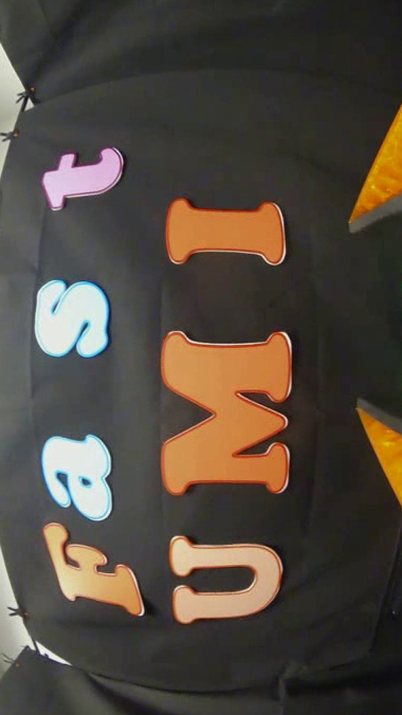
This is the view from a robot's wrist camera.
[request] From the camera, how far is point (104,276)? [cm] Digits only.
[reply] 98.6
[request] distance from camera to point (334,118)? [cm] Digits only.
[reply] 87.0
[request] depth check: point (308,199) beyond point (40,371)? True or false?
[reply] false
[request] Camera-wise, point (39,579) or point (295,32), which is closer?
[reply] point (295,32)
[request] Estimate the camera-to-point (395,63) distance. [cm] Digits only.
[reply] 70.4
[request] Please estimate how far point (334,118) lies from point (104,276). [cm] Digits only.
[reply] 101.3
